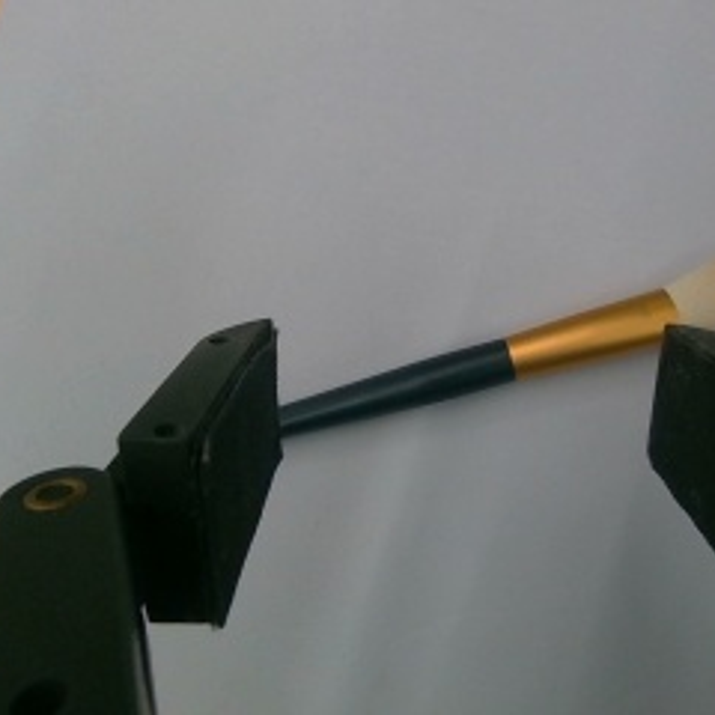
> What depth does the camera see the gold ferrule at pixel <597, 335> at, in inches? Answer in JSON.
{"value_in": 6.9}
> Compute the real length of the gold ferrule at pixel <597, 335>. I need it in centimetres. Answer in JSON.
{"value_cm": 4.6}
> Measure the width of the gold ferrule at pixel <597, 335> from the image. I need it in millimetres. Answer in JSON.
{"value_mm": 13}
